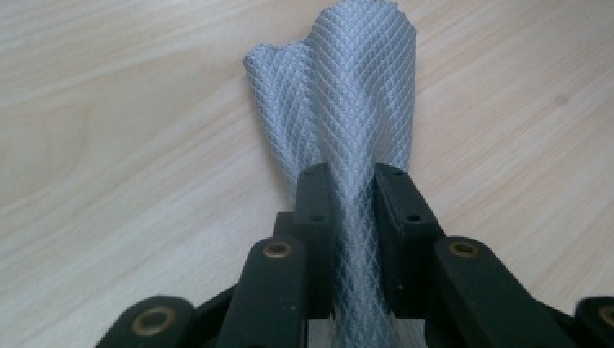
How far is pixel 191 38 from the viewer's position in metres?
0.149

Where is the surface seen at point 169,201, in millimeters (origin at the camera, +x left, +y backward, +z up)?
(47, -123, -9)

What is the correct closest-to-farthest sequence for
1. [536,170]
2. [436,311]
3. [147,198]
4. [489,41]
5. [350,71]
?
1. [436,311]
2. [350,71]
3. [147,198]
4. [536,170]
5. [489,41]

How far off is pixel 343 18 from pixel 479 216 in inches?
3.44

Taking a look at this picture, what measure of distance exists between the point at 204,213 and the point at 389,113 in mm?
69

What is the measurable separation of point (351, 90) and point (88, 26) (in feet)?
0.390

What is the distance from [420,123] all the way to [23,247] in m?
0.146

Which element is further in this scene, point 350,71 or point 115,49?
point 115,49

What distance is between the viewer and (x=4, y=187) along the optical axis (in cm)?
11.9

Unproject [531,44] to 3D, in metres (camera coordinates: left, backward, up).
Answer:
(-0.111, -0.170, 0.064)

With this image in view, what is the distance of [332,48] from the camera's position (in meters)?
0.101

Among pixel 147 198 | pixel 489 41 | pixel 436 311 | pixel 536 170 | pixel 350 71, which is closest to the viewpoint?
pixel 436 311

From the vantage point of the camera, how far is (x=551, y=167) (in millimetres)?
144

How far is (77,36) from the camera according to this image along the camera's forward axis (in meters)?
0.144

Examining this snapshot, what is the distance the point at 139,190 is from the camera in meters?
0.123

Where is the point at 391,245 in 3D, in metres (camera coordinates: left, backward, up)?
(-0.018, -0.077, -0.016)

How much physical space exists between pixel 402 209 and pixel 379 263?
1.8 centimetres

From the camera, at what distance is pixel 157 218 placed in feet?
0.394

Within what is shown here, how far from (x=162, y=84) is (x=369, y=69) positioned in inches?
3.31

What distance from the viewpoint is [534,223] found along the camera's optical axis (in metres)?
0.134

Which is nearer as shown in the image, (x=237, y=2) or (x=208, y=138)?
(x=208, y=138)

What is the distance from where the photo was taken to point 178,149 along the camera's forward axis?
0.427 ft
